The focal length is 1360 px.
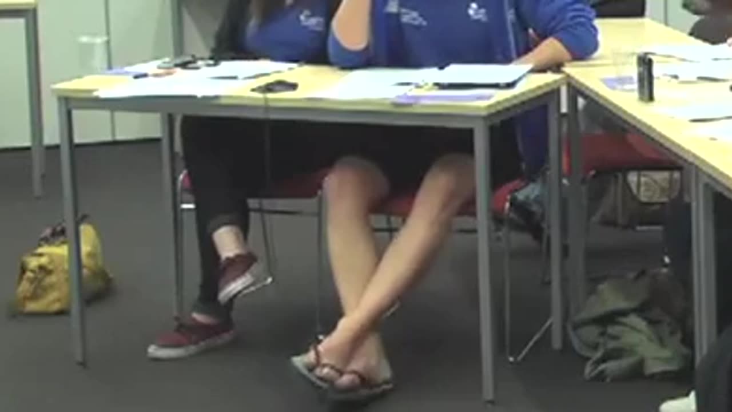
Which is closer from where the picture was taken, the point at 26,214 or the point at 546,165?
the point at 546,165

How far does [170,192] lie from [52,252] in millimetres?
405

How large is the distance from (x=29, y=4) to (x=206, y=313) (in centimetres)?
203

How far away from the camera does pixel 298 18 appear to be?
128 inches

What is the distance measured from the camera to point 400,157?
3066 millimetres

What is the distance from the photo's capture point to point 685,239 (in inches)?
121

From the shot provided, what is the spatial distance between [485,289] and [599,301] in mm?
520

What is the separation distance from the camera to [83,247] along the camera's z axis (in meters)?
3.66

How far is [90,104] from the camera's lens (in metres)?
2.99

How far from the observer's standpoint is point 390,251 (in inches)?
116

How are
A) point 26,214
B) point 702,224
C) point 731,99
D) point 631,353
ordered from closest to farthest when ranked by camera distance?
1. point 702,224
2. point 731,99
3. point 631,353
4. point 26,214

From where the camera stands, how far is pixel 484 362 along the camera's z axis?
2844mm

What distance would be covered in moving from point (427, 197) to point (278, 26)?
0.65m

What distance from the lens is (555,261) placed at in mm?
3189

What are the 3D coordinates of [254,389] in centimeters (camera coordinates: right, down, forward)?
(-25, 41, 303)

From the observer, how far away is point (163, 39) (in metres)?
6.17

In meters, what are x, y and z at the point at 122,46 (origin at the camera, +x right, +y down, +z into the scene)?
(-1.11, -0.73, 6.16)

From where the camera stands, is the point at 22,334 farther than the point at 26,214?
No

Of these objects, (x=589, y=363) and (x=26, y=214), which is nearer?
(x=589, y=363)

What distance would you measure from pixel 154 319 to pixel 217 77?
2.59ft

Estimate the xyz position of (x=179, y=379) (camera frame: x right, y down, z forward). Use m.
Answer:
(-0.43, 0.40, 3.11)

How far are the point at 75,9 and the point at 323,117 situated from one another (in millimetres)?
3552

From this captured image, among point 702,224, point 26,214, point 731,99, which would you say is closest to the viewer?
point 702,224
